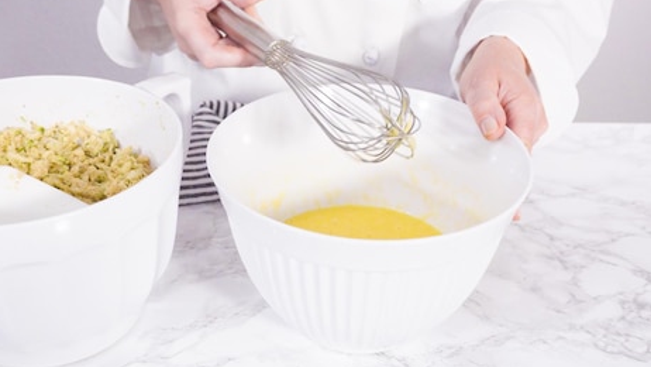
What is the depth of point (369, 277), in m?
0.653
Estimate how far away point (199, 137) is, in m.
0.813
